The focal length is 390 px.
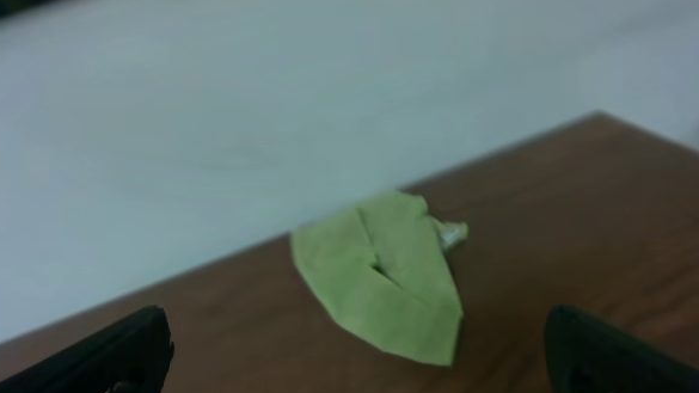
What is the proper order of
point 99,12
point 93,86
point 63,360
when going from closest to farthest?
point 63,360
point 99,12
point 93,86

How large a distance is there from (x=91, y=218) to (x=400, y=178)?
46.5cm

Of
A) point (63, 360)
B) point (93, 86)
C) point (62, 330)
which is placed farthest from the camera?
point (62, 330)

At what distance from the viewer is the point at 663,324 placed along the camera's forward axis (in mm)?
344

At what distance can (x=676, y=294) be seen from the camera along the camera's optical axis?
1.189ft

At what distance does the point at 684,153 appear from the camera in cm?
50.6

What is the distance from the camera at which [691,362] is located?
31.5 cm

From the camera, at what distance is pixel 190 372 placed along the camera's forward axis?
0.442m

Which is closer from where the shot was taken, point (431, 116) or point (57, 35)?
point (57, 35)

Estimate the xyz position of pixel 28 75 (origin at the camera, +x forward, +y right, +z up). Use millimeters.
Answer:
(453, -379, 142)

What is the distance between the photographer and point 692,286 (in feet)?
1.196

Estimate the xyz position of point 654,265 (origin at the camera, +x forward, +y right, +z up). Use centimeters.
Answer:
(39.2, 31.2, -7.1)

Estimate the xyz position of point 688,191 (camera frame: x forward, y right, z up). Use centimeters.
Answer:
(45.4, 40.3, 0.6)

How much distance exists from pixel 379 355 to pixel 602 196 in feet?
1.130

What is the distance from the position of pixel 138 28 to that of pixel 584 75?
0.628 m

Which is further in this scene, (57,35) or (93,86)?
(93,86)

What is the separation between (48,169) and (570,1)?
74.4cm

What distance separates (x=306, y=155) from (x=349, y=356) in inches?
11.41

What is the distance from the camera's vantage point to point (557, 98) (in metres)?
0.604

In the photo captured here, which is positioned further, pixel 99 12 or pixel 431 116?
pixel 431 116

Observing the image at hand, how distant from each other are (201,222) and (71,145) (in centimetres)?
19.7

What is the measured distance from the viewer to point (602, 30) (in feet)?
1.826

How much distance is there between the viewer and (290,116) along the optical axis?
538mm
